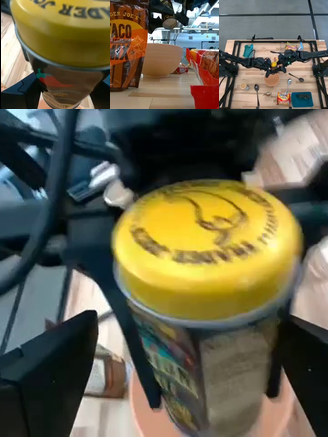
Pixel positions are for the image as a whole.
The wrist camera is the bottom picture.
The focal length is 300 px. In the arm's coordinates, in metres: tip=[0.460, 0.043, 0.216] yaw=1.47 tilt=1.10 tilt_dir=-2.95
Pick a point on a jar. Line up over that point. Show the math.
Jar: at (208, 291)
Going straight down, the gripper lands at: (188, 324)
Offset right in the picture ≈ 0.022 m
Offset up in the picture ≈ -0.016 m, after correcting for the viewing angle (in raw pixels, the point is above the landing spot)
Picture right, in the arm's axes = (cos(yaw), sin(yaw)) = (cos(1.47), sin(1.47)) = (0.101, 0.995)
Picture up, in the arm's axes = (-sin(yaw), cos(yaw)) = (-0.995, 0.101)
Move = offset right · picture right + offset up · picture up = 0.022 · (0.101, 0.995) + (-0.016) · (-0.995, 0.101) = (0.018, 0.020) m
Target = tip + move = (0.460, 0.043) + (0.018, 0.020) = (0.478, 0.063) m
Length of the move = √(0.018² + 0.020²) = 0.027 m
Lined up before moving (within 0.02 m)? 0.027 ≥ 0.02, so no
